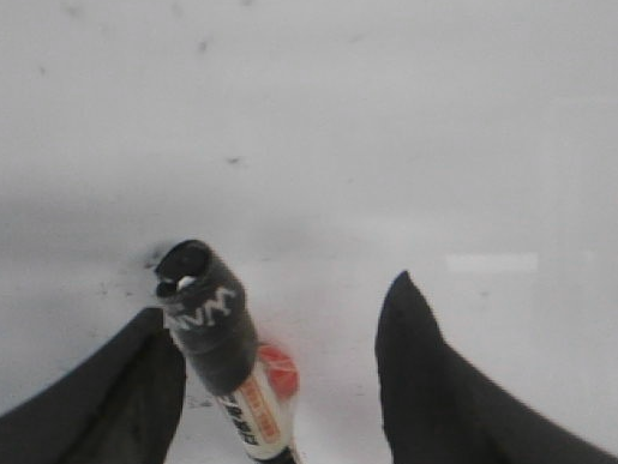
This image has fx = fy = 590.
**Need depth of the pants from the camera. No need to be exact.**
No pants in view

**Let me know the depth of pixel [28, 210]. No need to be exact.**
0.16 m

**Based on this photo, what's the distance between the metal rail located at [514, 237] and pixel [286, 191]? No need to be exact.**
Not found

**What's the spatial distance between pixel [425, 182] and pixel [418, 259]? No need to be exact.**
0.03 m

